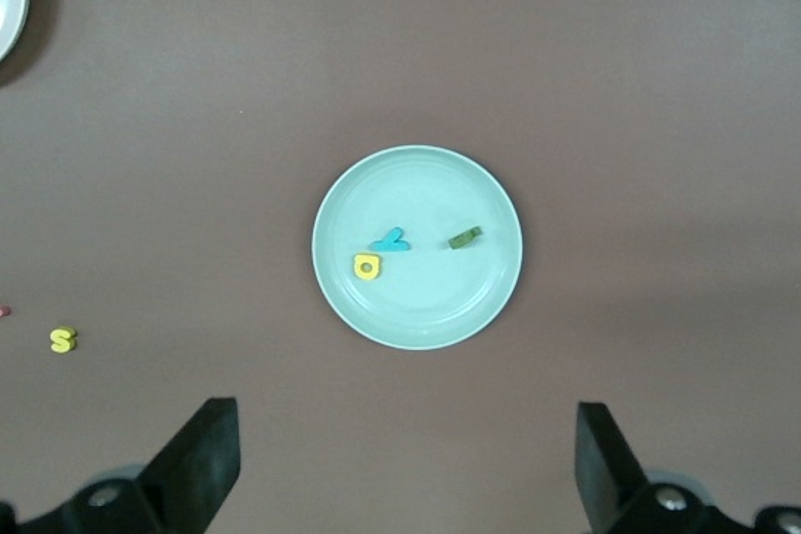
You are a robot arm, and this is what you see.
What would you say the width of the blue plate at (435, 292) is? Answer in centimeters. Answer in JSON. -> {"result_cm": 19.8}
